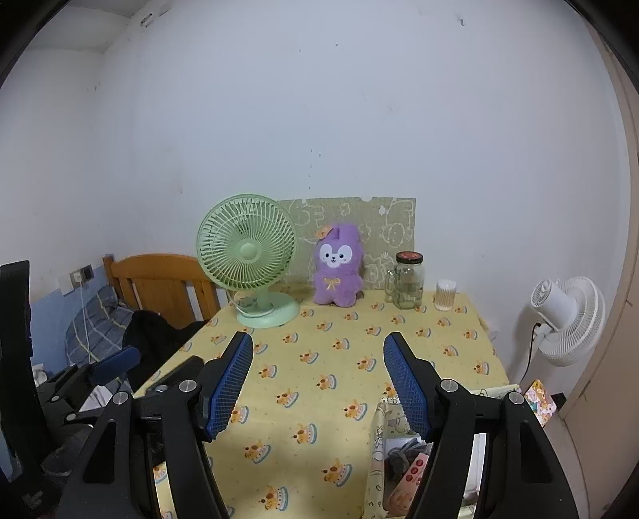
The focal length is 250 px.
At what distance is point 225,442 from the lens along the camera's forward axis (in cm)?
28.8

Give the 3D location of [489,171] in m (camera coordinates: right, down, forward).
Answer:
(0.491, -0.291, 0.533)

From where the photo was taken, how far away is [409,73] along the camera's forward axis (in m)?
0.48

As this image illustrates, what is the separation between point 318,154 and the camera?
2.091 ft

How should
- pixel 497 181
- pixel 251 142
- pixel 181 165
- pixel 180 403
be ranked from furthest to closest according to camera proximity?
pixel 181 165, pixel 251 142, pixel 497 181, pixel 180 403

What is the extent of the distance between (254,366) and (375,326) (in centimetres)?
29.1

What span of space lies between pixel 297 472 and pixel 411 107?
82.1 centimetres

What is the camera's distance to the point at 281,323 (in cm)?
60.4

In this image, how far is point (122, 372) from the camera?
0.15 m

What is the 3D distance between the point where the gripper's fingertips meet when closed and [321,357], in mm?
371

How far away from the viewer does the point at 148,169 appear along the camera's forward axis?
2.523ft

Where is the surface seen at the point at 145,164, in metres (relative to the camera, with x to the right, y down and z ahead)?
(-0.716, -0.455, 0.762)

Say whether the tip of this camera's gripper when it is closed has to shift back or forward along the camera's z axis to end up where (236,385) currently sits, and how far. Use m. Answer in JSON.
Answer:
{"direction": "back", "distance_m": 0.039}

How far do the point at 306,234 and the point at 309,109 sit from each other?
1.244ft

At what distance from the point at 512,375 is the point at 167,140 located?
5.517 feet

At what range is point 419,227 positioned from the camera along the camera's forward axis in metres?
0.65

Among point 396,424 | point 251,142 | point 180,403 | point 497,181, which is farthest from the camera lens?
point 251,142

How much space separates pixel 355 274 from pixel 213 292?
1.811ft

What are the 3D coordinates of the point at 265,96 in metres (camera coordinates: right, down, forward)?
(-0.159, -0.540, 0.594)

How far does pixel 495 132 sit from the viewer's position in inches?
19.00

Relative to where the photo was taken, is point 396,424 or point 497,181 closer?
point 396,424

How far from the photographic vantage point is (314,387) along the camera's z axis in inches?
15.81

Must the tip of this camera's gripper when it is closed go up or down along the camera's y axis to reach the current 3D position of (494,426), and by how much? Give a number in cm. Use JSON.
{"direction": "down", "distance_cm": 1.8}

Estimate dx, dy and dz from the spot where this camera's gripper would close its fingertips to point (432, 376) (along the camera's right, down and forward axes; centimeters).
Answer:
(4.3, 0.3, -4.7)

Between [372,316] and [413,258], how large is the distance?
17.7 cm

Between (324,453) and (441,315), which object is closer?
(324,453)

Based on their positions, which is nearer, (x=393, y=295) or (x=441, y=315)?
(x=441, y=315)
